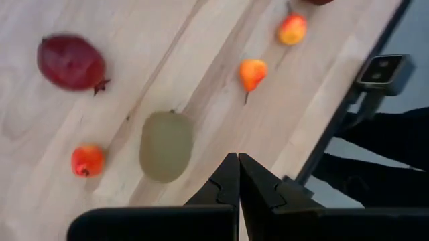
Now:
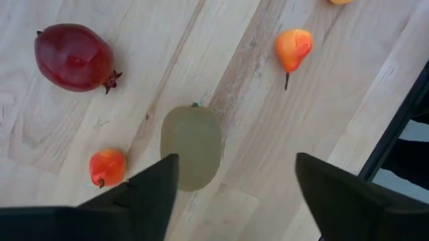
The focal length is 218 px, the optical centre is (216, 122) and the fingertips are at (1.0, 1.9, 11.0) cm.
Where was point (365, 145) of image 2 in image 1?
[302, 154]
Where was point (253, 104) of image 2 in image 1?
[218, 114]
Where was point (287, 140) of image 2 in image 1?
[245, 145]
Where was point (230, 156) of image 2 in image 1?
[197, 156]
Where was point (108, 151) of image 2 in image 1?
[90, 146]
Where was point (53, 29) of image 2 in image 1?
[58, 38]
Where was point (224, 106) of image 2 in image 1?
[195, 113]
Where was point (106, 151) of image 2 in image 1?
[88, 146]
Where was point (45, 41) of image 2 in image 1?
[49, 47]
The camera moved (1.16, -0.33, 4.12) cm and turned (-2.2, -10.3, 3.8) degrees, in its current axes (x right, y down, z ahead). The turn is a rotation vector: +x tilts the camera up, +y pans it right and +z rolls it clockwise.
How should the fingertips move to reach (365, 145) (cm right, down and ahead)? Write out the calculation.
Same point in image 1: (302, 154)
Lens distortion: small, but the point shifts too little to triangulate reliably
Depth ≈ 23.3 cm
Right of the camera ≈ 16.2 cm
Down from the camera ≈ 2.5 cm
From the fingertips = (right, down, depth) - fingertips = (16.2, 2.5, 23.3) - (1.0, 1.9, 11.0) = (15.2, 0.6, 12.3) cm
Between the fingers? no
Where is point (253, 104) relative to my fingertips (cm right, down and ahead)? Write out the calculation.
Same point in image 1: (218, 114)
Lens distortion: small
Corrected for the turn = (218, 114) rotated by (2.2, 10.3, -3.8) degrees = (257, 104)
Shift in x = 257 - 253 = 4 px, too small to triangulate
Depth ≈ 20.6 cm
Right of the camera = (x - centre x) * depth / focal length = (253 - 216) * 20.6 / 218 = 3.5 cm
Down from the camera = (y - centre y) * depth / focal length = (104 - 122) * 20.6 / 218 = -1.7 cm
From the fingertips = (right, down, depth) - fingertips = (3.5, -1.7, 20.6) - (1.0, 1.9, 11.0) = (2.5, -3.6, 9.6) cm
Between the fingers? no
